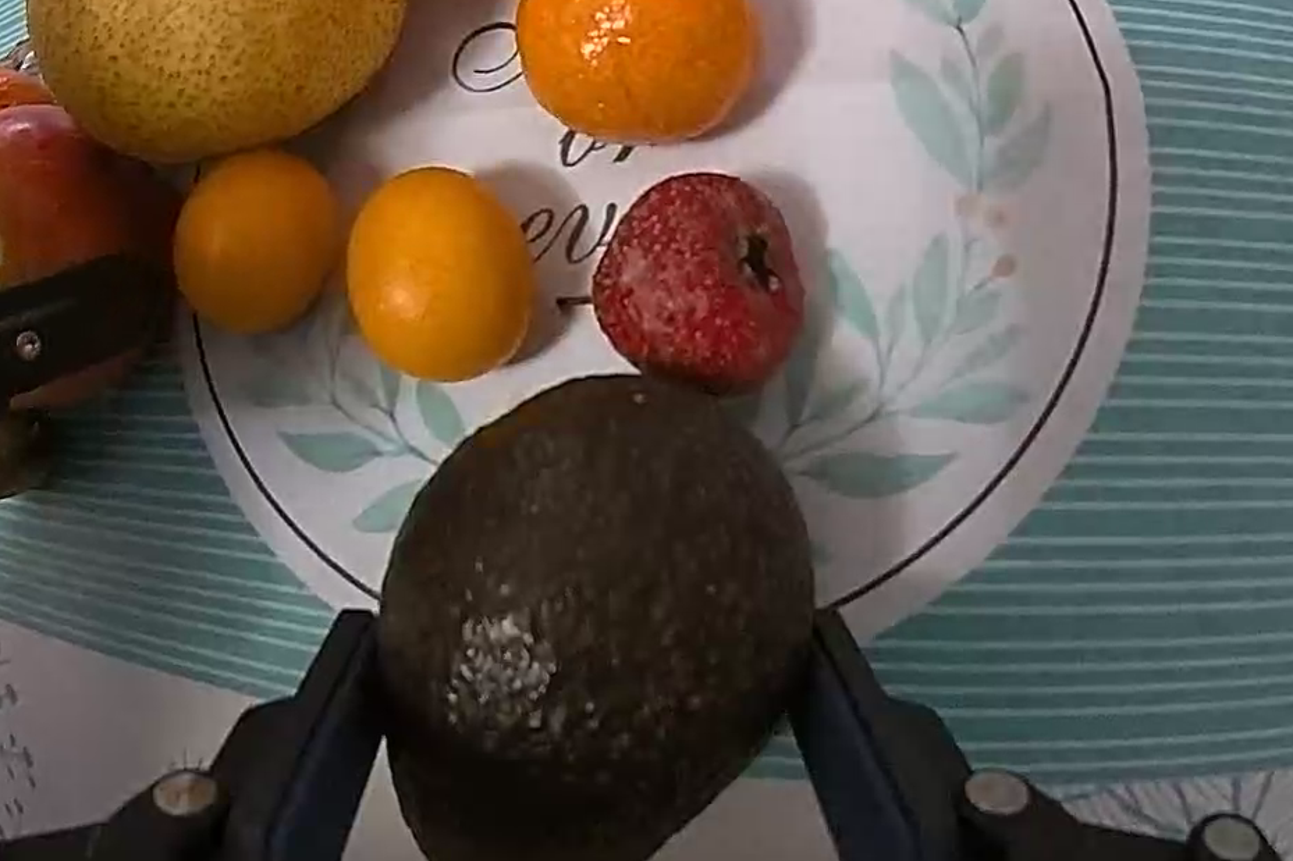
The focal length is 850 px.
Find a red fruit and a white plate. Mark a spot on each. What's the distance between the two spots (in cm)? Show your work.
Red fruit: pixel (697, 280), depth ≈ 11.4 cm
White plate: pixel (1002, 114), depth ≈ 12.9 cm
Gap across the image ≈ 6.6 cm
Depth gap = 12.9 - 11.4 = 1.5 cm
Straight-line distance = sqrt(gap across the image^2 + depth gap^2) = sqrt(6.6^2 + 1.5^2) = 6.8 cm
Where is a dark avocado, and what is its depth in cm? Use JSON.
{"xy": [592, 641], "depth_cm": 8.6}
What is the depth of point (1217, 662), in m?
0.107
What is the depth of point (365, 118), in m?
0.168
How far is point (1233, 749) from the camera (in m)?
0.103
